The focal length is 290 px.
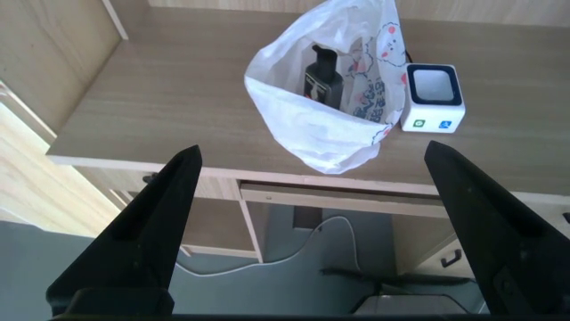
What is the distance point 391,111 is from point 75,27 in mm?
601

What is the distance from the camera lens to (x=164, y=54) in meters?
0.651

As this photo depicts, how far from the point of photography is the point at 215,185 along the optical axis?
1.877 feet

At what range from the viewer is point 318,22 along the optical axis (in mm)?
517

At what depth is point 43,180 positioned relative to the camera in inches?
27.89

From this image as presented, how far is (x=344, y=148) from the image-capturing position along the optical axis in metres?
0.444

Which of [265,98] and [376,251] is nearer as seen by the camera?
[265,98]

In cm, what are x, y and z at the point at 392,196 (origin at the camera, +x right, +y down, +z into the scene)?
(20.9, 5.4, 55.9)

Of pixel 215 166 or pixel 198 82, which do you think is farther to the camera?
pixel 198 82

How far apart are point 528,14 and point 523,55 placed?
0.126 m

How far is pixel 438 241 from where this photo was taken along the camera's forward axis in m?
0.773

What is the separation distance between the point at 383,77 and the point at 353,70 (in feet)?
0.363

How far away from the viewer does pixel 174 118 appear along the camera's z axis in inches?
21.56

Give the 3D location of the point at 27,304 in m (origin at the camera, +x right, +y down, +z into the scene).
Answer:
(-0.901, 0.482, 1.064)

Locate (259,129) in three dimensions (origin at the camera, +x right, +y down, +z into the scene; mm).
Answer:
(-39, -68, 532)

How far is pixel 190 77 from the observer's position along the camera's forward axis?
0.611 metres

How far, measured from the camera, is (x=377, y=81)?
54.3cm

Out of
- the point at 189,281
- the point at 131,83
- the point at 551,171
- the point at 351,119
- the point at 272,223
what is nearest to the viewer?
the point at 351,119

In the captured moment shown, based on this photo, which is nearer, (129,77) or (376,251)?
(129,77)

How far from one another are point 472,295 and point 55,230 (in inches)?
61.51

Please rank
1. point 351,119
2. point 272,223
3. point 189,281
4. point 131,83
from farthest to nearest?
point 272,223 > point 189,281 > point 131,83 > point 351,119

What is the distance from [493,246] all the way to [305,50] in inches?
22.18

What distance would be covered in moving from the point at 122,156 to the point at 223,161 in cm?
17.1
